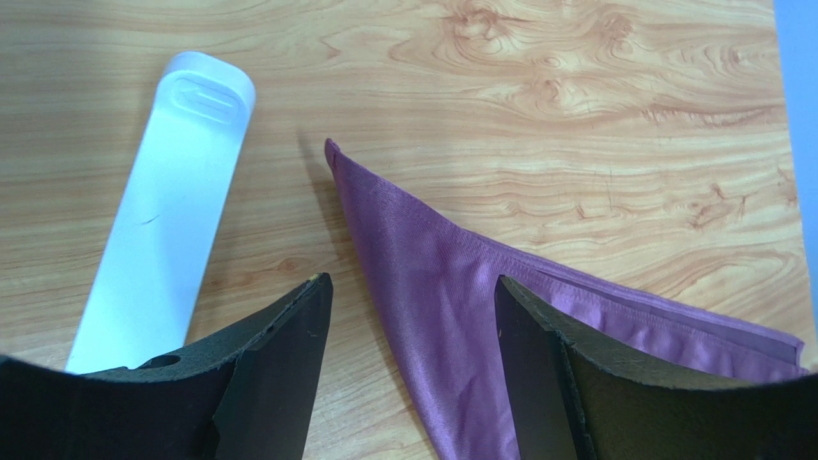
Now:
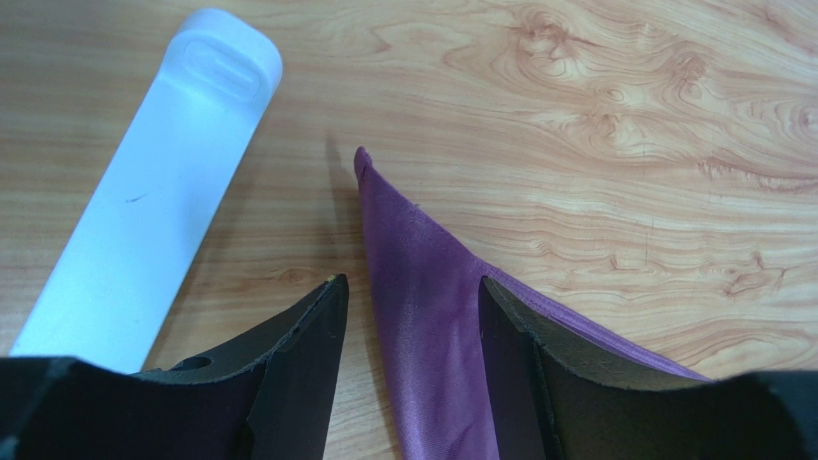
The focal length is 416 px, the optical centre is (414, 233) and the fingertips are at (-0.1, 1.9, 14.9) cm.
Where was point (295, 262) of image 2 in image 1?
[290, 252]
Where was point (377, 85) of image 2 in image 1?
[334, 86]
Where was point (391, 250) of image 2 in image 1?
[373, 228]
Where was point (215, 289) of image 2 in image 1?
[227, 286]
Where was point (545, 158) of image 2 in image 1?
[498, 128]
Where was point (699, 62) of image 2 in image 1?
[624, 21]
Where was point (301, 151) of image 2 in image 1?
[280, 154]
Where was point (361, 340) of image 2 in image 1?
[361, 313]
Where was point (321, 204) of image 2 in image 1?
[304, 197]
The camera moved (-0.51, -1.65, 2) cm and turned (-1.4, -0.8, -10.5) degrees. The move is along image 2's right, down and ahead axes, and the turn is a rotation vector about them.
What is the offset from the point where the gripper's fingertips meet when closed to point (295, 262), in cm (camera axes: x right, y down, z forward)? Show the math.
Same point in image 1: (290, 252)
Lens distortion: small
Without the rotation = (290, 252) rotated by (1.4, 0.8, 10.5) degrees = (296, 220)
Parallax in y = 220 - 262 = -42 px
Pixels from centre = 220 - 233 = -13 px
Depth = (focal length * move down - pixels from centre * move ahead) / parallax = (416 * (-1.65) - (-13) * 2) / (-42) = (-686.4 - (-26)) / (-42) = -660.4 / (-42) = 15.7 cm
Right of the camera = (x - centre x) * depth / focal length = (295 - 414) * 15.7 / 416 = -4.5 cm
Down from the camera = (y - centre y) * depth / focal length = (262 - 233) * 15.7 / 416 = 1.1 cm
Offset = (right, down, depth) - fingertips = (-4.5, 1.1, 15.7) - (-0.1, 1.9, 14.9) = (-4.4, -0.8, 0.8) cm
Between the fingers? maybe
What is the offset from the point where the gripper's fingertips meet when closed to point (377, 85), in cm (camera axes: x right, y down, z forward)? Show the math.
Same point in image 1: (334, 86)
Lens distortion: small
Without the rotation = (334, 86) rotated by (1.4, 0.8, 10.5) degrees = (368, 63)
Parallax in y = 63 - 85 = -22 px
Pixels from centre = 63 - 233 = -170 px
Depth = (focal length * move down - pixels from centre * move ahead) / parallax = (416 * (-1.65) - (-170) * 2) / (-22) = (-686.4 - (-340)) / (-22) = -346.4 / (-22) = 15.7 cm
Right of the camera = (x - centre x) * depth / focal length = (377 - 414) * 15.7 / 416 = -1.4 cm
Down from the camera = (y - centre y) * depth / focal length = (85 - 233) * 15.7 / 416 = -5.6 cm
Offset = (right, down, depth) - fingertips = (-1.4, -5.6, 15.7) - (-0.1, 1.9, 14.9) = (-1.3, -7.5, 0.8) cm
Between the fingers? no
